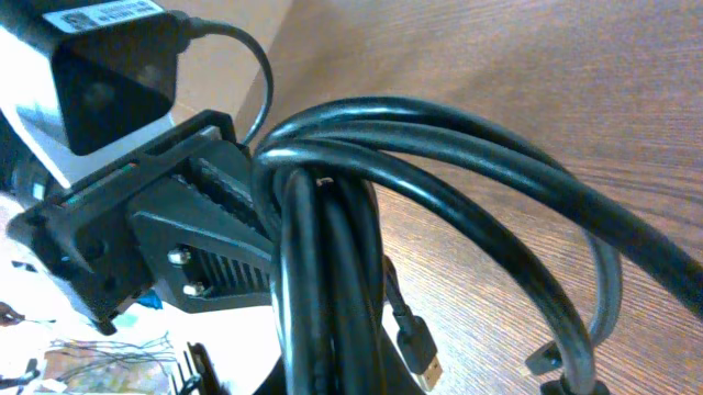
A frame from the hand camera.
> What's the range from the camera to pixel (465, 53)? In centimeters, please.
around 34.0 cm
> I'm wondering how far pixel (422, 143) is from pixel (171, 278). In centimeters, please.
around 12.6 cm
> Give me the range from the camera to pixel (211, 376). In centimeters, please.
around 46.1 cm
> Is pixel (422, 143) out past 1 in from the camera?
yes
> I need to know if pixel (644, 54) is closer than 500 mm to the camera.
yes
